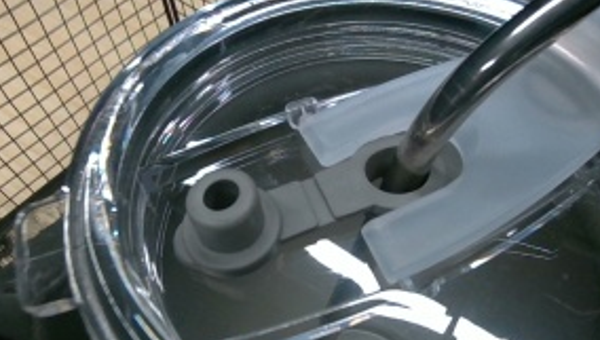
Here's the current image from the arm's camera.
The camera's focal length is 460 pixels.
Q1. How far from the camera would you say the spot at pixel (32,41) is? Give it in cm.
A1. 43.2 cm

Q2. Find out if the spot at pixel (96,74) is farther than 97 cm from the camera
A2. No

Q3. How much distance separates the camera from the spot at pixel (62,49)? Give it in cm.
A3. 42.5 cm

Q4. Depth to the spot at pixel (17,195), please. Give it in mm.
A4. 337 mm

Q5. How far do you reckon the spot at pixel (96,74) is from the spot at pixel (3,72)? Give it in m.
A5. 0.079 m

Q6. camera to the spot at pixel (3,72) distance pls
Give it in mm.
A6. 409 mm

